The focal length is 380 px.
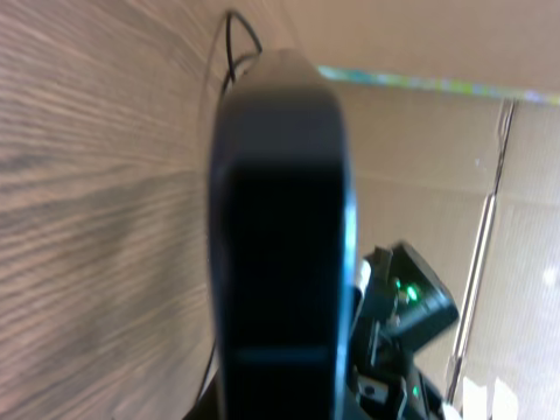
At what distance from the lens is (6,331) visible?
181 millimetres

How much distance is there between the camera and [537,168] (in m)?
0.82

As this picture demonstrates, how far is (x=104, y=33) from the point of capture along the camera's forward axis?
0.21 m

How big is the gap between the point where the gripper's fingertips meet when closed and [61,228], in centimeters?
16.3

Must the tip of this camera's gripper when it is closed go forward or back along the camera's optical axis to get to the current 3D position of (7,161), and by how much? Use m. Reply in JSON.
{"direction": "forward", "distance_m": 0.073}

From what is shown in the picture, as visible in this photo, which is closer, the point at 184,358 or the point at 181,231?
the point at 181,231

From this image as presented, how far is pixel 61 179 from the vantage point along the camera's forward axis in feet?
0.65

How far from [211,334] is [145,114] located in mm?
304

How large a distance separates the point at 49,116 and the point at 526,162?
92.2cm

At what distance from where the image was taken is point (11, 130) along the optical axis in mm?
167

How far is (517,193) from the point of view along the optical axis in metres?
0.84

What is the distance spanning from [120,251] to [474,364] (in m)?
0.92

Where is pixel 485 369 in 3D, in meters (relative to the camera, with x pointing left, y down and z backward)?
(-0.488, 0.377, -0.887)

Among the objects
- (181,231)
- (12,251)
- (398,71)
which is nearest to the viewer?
(12,251)

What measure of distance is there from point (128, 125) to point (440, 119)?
78.2 cm

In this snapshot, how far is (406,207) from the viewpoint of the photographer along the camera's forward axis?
891mm

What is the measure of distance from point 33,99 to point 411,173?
82.3cm

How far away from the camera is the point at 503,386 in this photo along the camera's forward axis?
34.72 inches

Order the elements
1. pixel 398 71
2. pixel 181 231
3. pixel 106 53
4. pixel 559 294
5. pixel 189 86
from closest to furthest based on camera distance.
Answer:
pixel 106 53 → pixel 189 86 → pixel 181 231 → pixel 398 71 → pixel 559 294

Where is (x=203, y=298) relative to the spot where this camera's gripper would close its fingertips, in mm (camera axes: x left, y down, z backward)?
(85, 65, -331)

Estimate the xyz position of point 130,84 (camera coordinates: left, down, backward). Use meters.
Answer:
(0.096, -0.081, -0.243)

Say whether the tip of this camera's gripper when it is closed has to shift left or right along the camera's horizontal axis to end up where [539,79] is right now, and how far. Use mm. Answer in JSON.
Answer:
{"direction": "right", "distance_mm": 489}

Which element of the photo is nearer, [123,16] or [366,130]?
[123,16]

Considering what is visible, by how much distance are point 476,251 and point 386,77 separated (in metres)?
0.45

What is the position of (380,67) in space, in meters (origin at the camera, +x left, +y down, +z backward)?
(-0.207, -0.294, -0.777)

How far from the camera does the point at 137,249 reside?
28.0 centimetres

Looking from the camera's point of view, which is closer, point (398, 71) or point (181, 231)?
point (181, 231)
